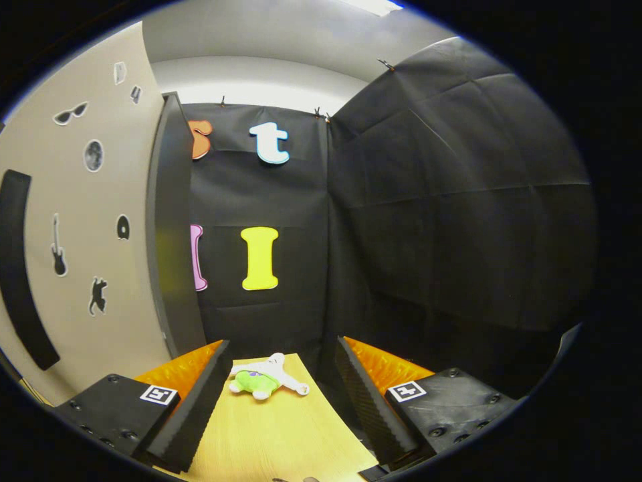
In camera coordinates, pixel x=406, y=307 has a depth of 63.1 cm.
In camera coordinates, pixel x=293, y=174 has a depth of 92.5 cm.
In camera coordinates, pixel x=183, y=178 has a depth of 48.5 cm.
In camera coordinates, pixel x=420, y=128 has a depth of 54.9 cm.
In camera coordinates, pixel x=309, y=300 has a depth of 97.2 cm.
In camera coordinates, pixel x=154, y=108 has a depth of 25.1 cm.
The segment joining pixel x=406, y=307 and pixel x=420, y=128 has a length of 64.8 cm.
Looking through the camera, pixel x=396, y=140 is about 64.8 cm away.
